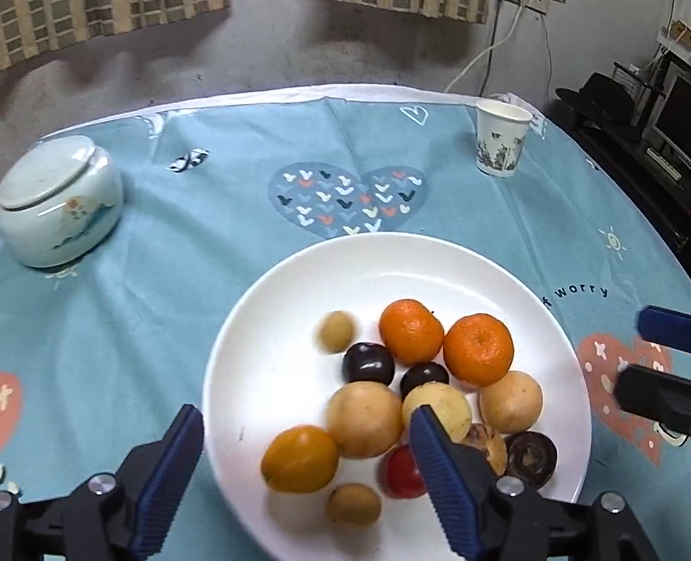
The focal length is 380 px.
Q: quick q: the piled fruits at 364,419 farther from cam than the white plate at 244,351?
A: nope
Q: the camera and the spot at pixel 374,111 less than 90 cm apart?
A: yep
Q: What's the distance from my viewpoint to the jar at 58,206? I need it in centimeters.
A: It's about 24.1 cm away.
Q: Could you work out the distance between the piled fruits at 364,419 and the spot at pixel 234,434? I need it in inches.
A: Estimated: 2.9 in.
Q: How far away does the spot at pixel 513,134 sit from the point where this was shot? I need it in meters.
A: The depth is 0.391 m.
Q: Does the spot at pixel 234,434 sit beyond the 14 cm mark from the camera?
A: yep
